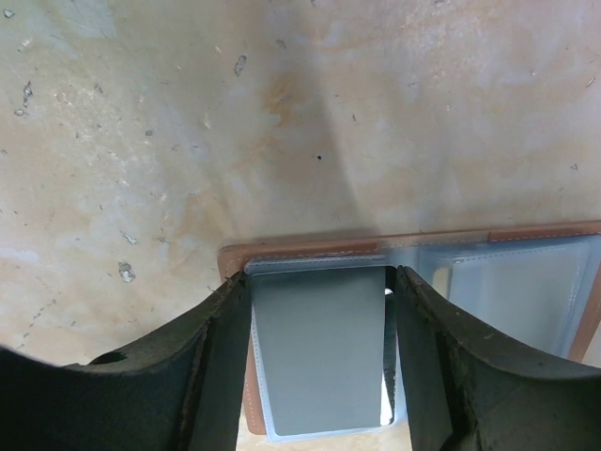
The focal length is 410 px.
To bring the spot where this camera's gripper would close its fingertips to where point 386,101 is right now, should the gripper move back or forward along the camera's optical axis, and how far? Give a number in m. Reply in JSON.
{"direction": "back", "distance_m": 0.026}

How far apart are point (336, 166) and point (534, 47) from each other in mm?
69

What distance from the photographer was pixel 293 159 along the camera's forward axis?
13.1cm

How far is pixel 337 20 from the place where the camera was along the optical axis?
4.37 inches

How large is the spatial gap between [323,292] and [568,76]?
10.8 cm

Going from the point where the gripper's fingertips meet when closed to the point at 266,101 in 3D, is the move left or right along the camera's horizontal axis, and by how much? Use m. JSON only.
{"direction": "left", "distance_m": 0.019}

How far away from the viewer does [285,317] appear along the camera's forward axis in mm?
155

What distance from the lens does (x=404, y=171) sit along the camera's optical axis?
135 mm

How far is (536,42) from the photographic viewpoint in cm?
11.5

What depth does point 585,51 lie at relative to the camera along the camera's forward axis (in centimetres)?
11.7

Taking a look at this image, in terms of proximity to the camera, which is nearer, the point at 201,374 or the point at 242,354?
the point at 201,374

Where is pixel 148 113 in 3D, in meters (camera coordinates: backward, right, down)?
(-0.123, -0.045, -0.033)

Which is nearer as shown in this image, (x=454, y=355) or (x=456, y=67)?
(x=454, y=355)

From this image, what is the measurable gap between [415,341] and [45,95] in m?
0.125

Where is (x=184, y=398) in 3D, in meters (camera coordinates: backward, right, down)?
(-0.074, -0.021, 0.031)

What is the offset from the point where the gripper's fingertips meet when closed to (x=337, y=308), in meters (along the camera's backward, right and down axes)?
(-0.005, 0.006, 0.012)

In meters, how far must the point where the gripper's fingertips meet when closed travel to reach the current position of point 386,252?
0.025

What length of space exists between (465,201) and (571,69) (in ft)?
0.169

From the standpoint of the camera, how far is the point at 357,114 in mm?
125

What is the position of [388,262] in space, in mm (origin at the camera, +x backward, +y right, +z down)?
(-150, 33, 14)

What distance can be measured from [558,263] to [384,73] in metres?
0.104

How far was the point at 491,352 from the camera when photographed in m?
0.073

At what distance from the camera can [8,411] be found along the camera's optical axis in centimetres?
3.8

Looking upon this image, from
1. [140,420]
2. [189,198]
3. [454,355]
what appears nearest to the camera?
[140,420]

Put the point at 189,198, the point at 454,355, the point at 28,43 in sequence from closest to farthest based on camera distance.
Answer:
the point at 454,355 → the point at 28,43 → the point at 189,198

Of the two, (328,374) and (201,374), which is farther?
(328,374)
